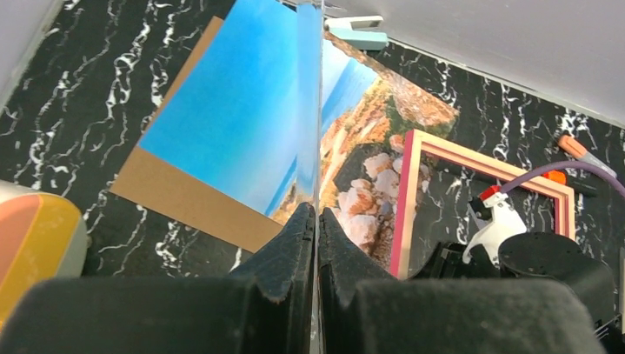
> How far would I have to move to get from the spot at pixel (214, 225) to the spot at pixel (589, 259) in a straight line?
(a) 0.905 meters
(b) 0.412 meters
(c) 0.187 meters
(b) 0.412 meters
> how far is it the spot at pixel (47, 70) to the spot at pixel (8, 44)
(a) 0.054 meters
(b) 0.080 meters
(a) 0.054 meters
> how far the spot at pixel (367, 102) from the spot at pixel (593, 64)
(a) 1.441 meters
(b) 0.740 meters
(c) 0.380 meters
(c) 0.380 meters
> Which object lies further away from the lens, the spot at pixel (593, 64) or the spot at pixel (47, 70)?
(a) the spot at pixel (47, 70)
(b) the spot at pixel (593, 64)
(b) the spot at pixel (593, 64)
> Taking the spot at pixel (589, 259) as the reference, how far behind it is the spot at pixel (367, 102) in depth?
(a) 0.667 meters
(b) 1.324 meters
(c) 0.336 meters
(c) 0.336 meters
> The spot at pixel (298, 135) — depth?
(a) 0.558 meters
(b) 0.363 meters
(a) 0.558 meters
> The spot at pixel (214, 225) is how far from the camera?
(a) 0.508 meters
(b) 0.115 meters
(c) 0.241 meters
(a) 0.508 meters
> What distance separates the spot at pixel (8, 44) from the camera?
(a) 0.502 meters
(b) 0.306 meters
(a) 0.502 meters
